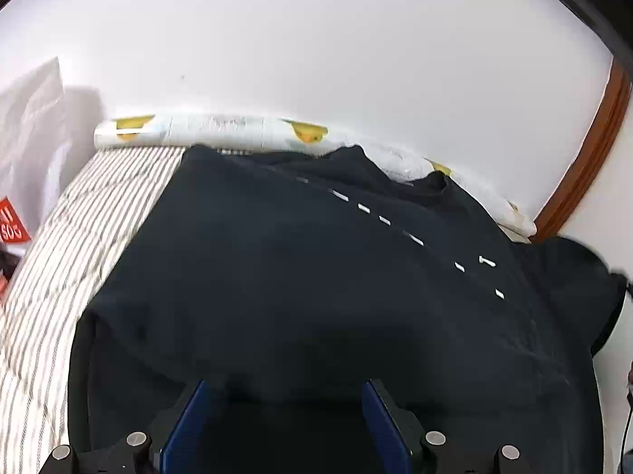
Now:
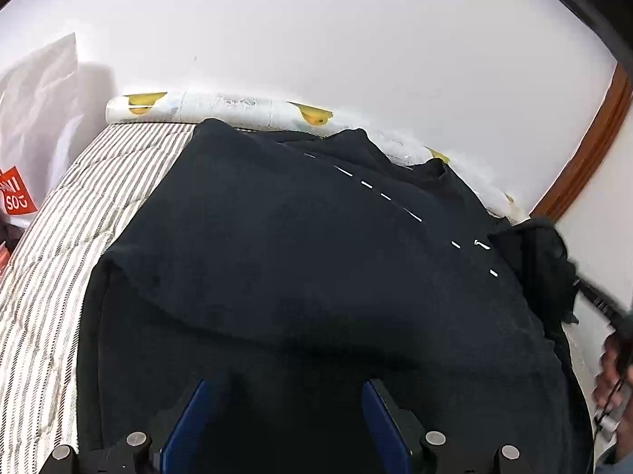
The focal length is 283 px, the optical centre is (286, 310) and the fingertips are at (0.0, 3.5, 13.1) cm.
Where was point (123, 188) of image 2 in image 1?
[110, 223]
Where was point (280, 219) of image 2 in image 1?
[272, 249]
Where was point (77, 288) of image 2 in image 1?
[65, 336]
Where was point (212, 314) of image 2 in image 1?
[200, 363]
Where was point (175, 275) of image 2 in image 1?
[162, 322]
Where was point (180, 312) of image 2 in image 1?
[168, 364]
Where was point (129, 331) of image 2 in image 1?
[117, 388]
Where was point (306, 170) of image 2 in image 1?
[299, 195]
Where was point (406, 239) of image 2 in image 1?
[407, 267]
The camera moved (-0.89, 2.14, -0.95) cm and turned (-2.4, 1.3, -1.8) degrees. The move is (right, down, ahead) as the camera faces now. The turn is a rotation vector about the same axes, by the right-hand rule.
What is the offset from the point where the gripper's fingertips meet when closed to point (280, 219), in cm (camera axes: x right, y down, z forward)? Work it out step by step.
Match in image 1: (272, 249)
Lens distortion: too large to triangulate
Estimated depth ≈ 20.0 cm
Right of the camera ≈ -0.4 cm
Down from the camera ≈ -6.7 cm
From the fingertips = (right, down, depth) − fingertips = (-0.4, -6.7, 20.0) − (0.0, 3.5, 13.1) = (-0.4, -10.2, 6.9) cm
Between the fingers? no
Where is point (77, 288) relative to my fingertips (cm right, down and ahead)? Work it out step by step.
Match in image 1: (65, 336)
Lens distortion: too large to triangulate
Estimated depth ≈ 15.2 cm
Right of the camera ≈ -14.1 cm
Down from the camera ≈ -1.5 cm
From the fingertips = (right, down, depth) − fingertips = (-14.1, -1.5, 15.2) − (0.0, 3.5, 13.1) = (-14.1, -5.0, 2.1) cm
Between the fingers? no
